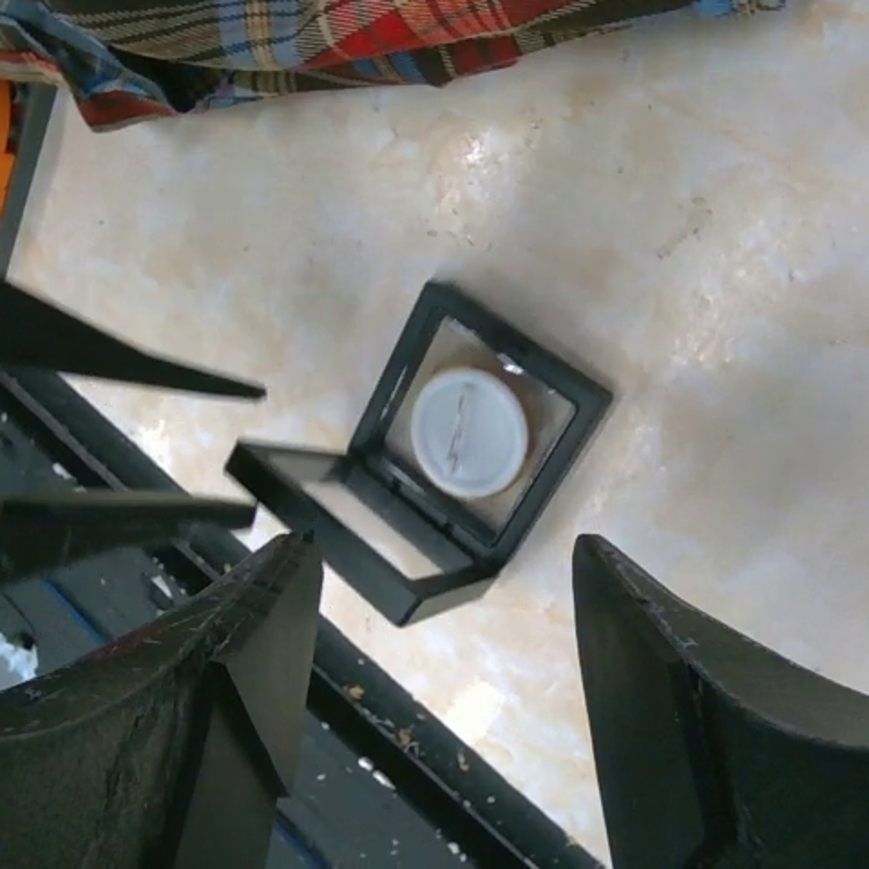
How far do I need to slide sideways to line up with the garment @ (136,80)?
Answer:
Something like 0.100 m left.
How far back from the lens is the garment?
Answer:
I'd say 0.251 m.
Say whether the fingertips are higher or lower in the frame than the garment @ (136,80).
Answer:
The fingertips are lower in the frame.
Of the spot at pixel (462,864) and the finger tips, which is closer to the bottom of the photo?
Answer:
The spot at pixel (462,864) is nearer the bottom of the photo than the finger tips.
